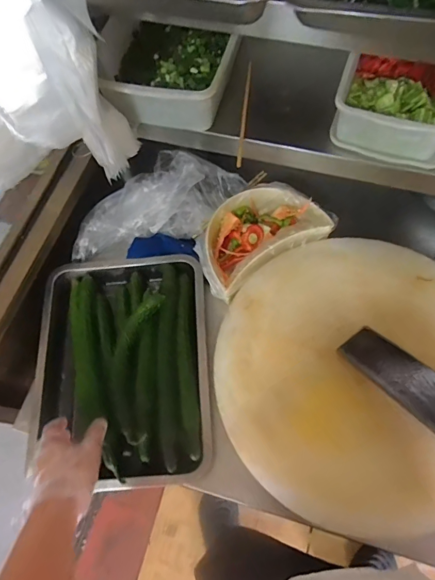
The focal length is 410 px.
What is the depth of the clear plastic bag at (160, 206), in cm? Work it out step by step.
Edge pixels: (73, 260), (200, 157)
Physical span ≈ 31.1 cm
Span in the image = √((200 − 73)² + (260 − 157)²) = 164 px
Depth = focal length × physical span ÷ span in the image = 410 × 31.1 ÷ 164 = 77.8 cm
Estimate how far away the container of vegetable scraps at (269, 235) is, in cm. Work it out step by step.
Edge pixels: (210, 290), (326, 212)
Physical span ≈ 26.5 cm
Span in the image = √((326 − 210)² + (290 − 212)²) = 140 px
Depth = focal length × physical span ÷ span in the image = 410 × 26.5 ÷ 140 = 77.6 cm
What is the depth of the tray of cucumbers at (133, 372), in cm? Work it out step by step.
Edge pixels: (125, 260), (125, 486)
Physical span ≈ 39.8 cm
Span in the image = 486 − 260 = 226 px
Depth = focal length × physical span ÷ span in the image = 410 × 39.8 ÷ 226 = 72.2 cm
